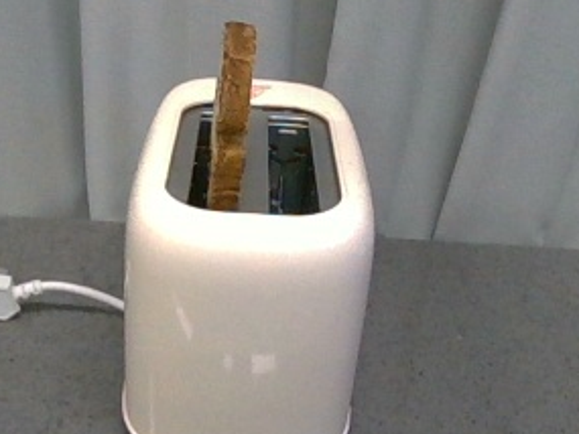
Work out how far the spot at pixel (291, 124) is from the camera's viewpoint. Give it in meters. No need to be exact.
0.52 m.

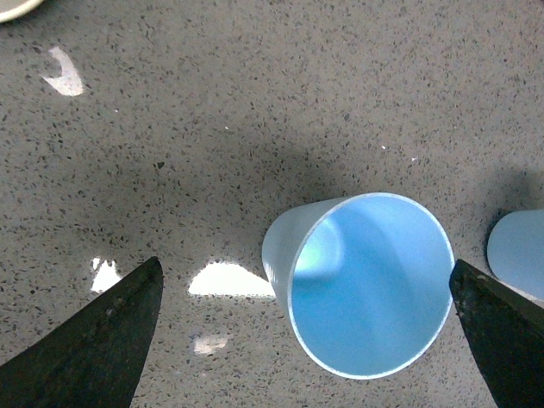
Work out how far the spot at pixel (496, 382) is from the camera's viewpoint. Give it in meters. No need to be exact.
0.08 m.

